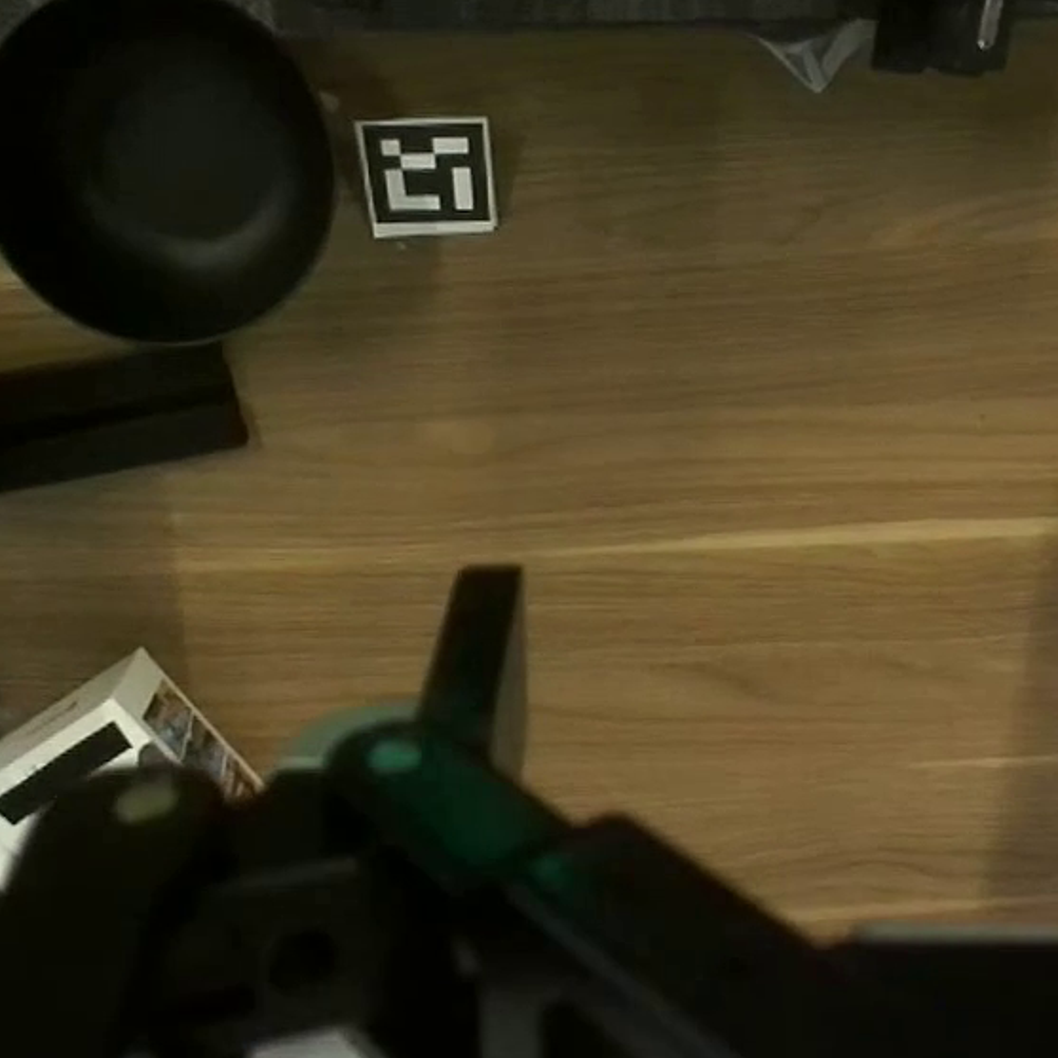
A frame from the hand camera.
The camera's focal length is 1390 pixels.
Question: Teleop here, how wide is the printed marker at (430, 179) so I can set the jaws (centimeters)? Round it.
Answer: About 7 centimeters.

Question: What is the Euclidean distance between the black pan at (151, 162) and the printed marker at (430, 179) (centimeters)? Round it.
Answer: About 14 centimeters.

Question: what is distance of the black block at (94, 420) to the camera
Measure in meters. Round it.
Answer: About 0.77 meters.

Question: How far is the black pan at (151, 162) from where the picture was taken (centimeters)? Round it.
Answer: About 72 centimeters.

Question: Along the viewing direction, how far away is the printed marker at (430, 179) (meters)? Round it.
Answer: About 0.72 meters.

